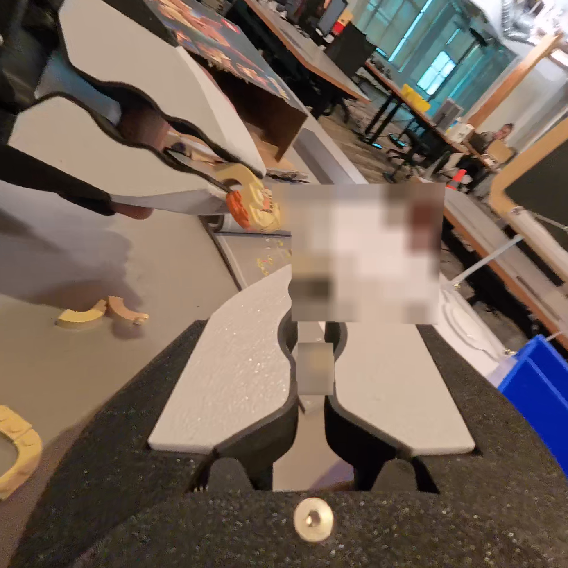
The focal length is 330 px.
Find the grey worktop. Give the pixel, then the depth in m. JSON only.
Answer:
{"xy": [47, 359], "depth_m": 0.189}

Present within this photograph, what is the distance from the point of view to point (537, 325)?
1.41m

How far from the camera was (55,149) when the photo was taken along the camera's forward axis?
0.14m

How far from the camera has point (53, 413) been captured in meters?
0.17

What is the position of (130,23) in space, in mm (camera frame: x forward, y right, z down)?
(133, -56, -98)

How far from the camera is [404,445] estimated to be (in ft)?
0.20

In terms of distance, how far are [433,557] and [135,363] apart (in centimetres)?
20.0

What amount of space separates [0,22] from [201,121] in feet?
0.25

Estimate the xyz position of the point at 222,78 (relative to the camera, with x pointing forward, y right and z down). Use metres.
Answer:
(0.612, -0.103, -0.367)

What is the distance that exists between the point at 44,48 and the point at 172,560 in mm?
186

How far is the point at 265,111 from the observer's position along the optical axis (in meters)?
0.56

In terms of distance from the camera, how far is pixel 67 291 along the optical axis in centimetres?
21.9

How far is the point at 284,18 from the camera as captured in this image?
2.91 metres

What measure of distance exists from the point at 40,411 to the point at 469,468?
0.632 feet

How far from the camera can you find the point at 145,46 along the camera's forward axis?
0.438 ft
